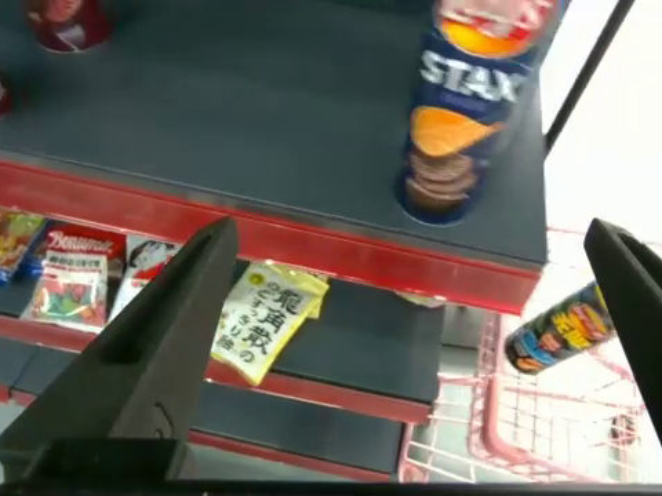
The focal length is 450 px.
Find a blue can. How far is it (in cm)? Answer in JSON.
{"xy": [468, 110], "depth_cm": 24.1}
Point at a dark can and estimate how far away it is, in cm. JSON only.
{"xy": [563, 331], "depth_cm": 53.3}
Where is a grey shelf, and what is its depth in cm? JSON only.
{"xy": [239, 110], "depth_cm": 38.3}
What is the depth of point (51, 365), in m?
1.037
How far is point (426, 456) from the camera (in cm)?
110.2
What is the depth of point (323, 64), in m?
0.435
